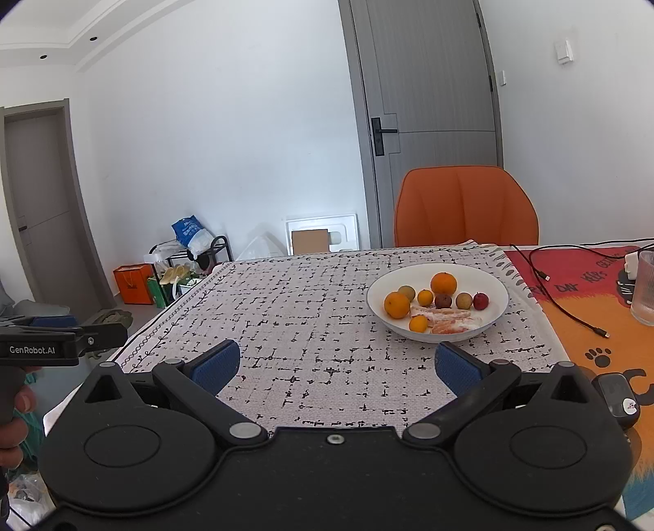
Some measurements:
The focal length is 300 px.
> What's the camera's distance to the spot at pixel (465, 304)?
roughly 41cm
> What's the camera's distance to the spot at pixel (105, 84)?
roughly 171cm
> What's the camera's distance to the spot at pixel (103, 373)?
roughly 7cm
> What's the camera's distance to the spot at pixel (198, 85)?
roughly 169cm
> What's the camera's distance to the spot at pixel (117, 183)?
roughly 206cm
> What's the camera's distance to the spot at pixel (394, 195)?
roughly 181cm
> I'd like the distance from the camera to the spot at pixel (242, 29).
roughly 150cm
